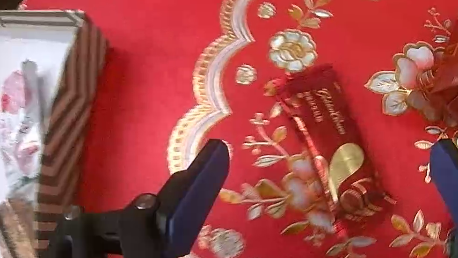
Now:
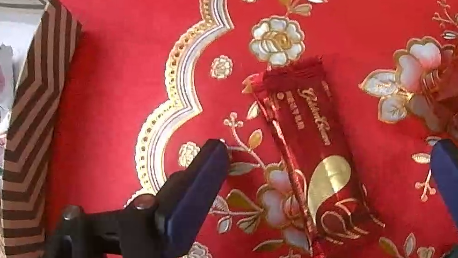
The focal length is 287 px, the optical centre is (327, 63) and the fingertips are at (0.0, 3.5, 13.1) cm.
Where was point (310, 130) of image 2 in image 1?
[327, 123]
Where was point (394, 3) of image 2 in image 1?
[390, 14]
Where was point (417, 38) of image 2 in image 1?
[412, 43]
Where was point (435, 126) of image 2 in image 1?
[432, 116]
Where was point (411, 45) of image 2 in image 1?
[407, 49]
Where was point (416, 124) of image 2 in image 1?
[415, 116]
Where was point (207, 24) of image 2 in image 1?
[229, 38]
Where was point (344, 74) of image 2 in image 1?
[351, 76]
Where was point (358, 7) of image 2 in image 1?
[359, 19]
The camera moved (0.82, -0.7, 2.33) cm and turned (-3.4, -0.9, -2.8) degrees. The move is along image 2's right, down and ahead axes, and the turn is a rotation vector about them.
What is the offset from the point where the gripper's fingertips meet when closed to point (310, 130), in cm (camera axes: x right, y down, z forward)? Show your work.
Match in image 1: (327, 123)
Lens distortion: small
Without the rotation = (327, 123) rotated by (3.4, 0.9, 2.8) degrees = (329, 105)
Disparity in y = 105 − 130 = -25 px
Pixels from centre = 105 − 63 = 42 px
Depth = (focal length × move down − pixels from centre × move ahead) ÷ disparity = (287 × (-0.7) − 42 × 2.33) ÷ (-25) = (-200.9 − 97.86) ÷ (-25) = -298.76 ÷ (-25) = 12.0 cm
Right of the camera = (x − centre x) × depth ÷ focal length = (310 − 327) × 12.0 ÷ 287 = -0.7 cm
Down from the camera = (y − centre y) × depth ÷ focal length = (130 − 63) × 12.0 ÷ 287 = 2.8 cm
From the fingertips = (right, down, depth) − fingertips = (-0.7, 2.8, 12.0) − (0.0, 3.5, 13.1) = (-0.7, -0.7, -1.1) cm
Is that point where the fingertips would close? yes
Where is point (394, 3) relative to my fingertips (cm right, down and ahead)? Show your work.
Match in image 1: (390, 14)
Lens distortion: small
Without the rotation = (390, 14) rotated by (3.4, 0.9, 2.8) degrees = (398, -1)
Disparity in x = 398 − 394 = 4 px, too small to triangulate
Depth ≈ 16.2 cm
Right of the camera ≈ 3.9 cm
Down from the camera ≈ -3.5 cm
From the fingertips = (right, down, depth) − fingertips = (3.9, -3.5, 16.2) − (0.0, 3.5, 13.1) = (3.9, -7.0, 3.1) cm
Is that point where the fingertips would close? no
